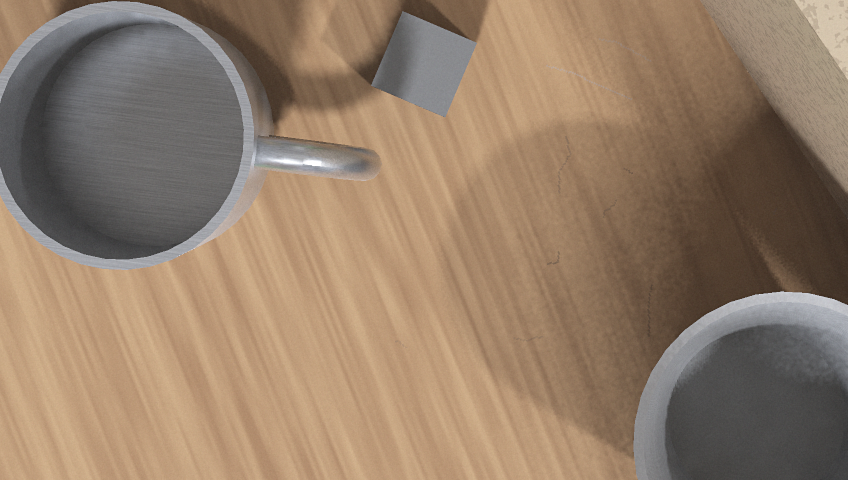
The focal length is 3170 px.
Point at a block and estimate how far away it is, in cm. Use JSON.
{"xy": [423, 64], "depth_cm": 100.7}
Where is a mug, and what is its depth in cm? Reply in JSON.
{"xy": [141, 136], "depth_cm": 103.0}
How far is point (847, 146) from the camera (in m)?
0.906
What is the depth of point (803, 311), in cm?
96.7
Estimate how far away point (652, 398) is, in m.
0.954
